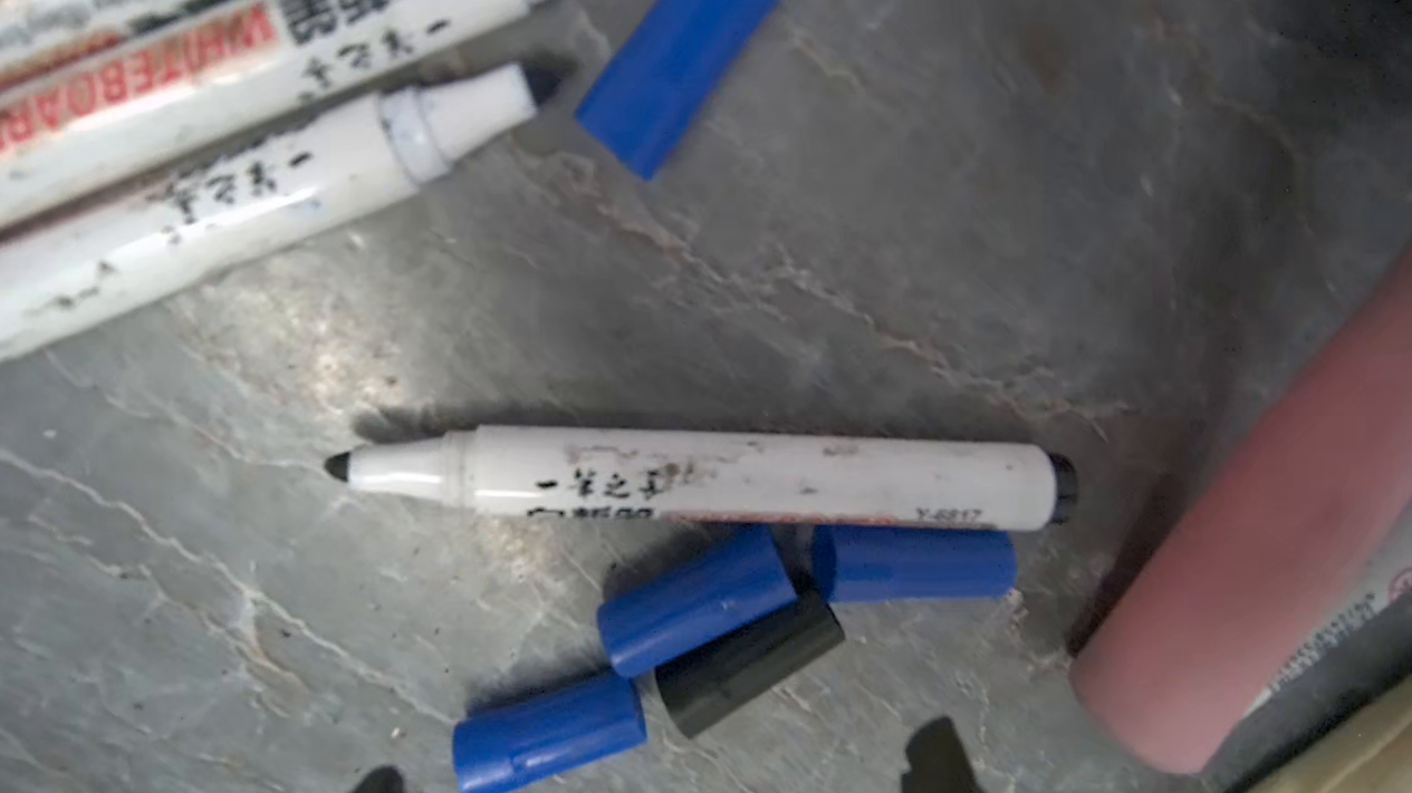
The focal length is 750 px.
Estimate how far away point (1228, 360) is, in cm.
13.8
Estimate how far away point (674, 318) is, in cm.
12.5
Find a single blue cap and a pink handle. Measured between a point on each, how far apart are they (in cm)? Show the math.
Single blue cap: pixel (689, 35), depth ≈ 10.1 cm
Pink handle: pixel (1319, 481), depth ≈ 12.0 cm
Gap across the image ≈ 11.7 cm
Depth gap = 12.0 - 10.1 = 1.9 cm
Straight-line distance = √(gap across the image² + depth gap²) = √(11.7² + 1.9²) = 11.9 cm
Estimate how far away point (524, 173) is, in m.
0.11
